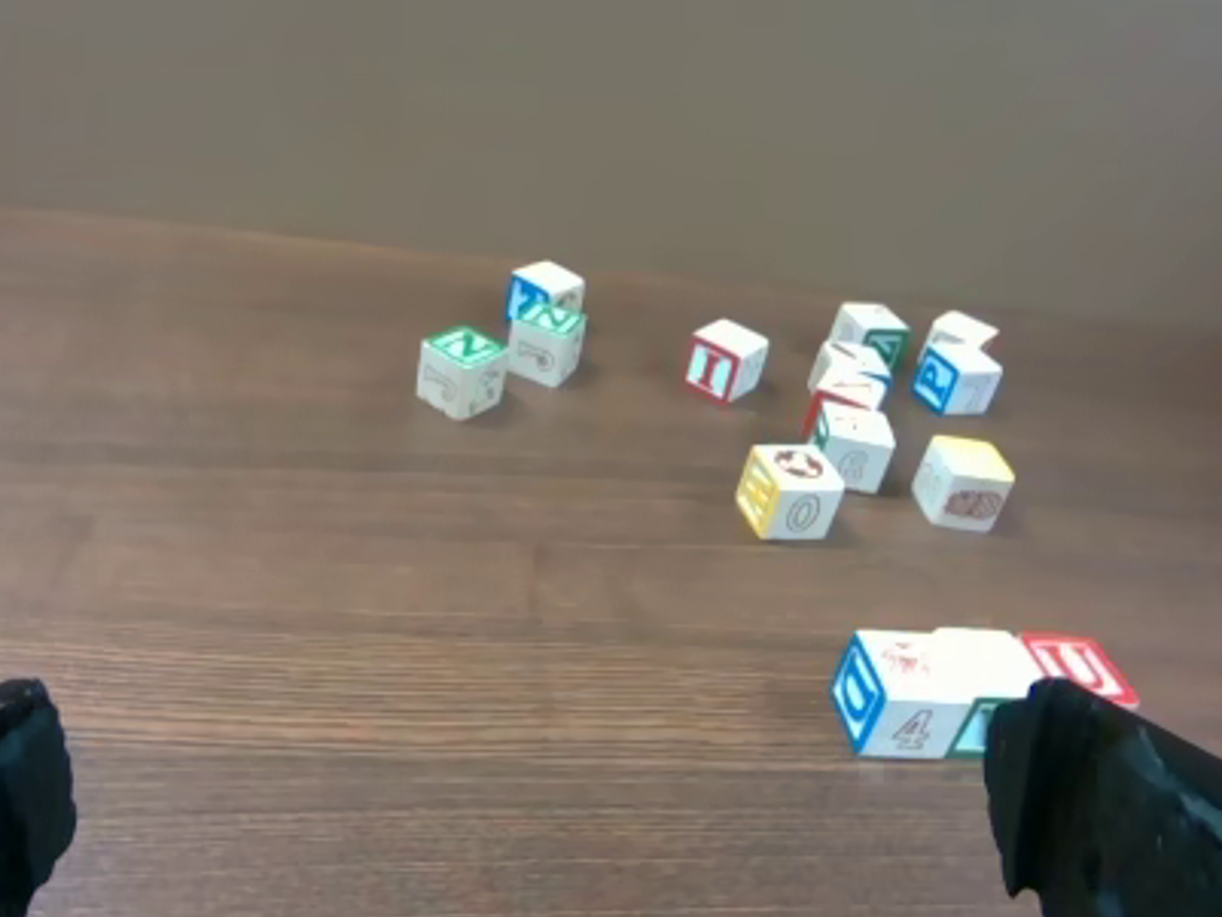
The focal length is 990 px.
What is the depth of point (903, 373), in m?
0.573
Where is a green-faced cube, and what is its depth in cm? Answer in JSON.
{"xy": [464, 361], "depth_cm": 44.6}
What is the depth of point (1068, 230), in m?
0.662
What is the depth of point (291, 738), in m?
0.292
